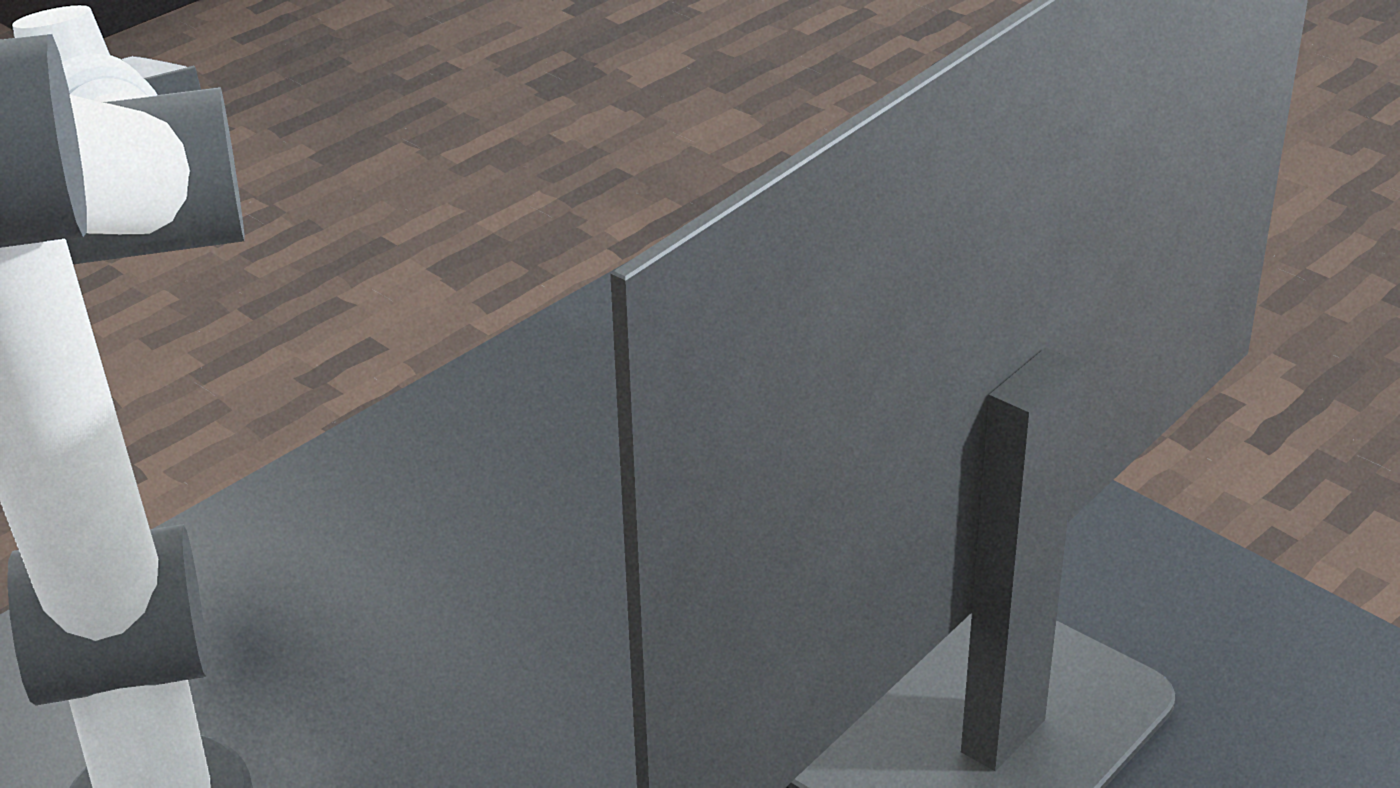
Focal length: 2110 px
Of pixel column 134, row 209 and pixel column 755, row 256, which has the smaller depth?
=> Pixel column 755, row 256
From where the camera stands, is pixel column 1067, row 731 or pixel column 30, row 548 closer?
=> Pixel column 30, row 548
Camera distance of the monitor @ column 937, row 401?
=> 1073mm
I'd like the distance from the camera to pixel column 874, row 672.
=> 1139mm
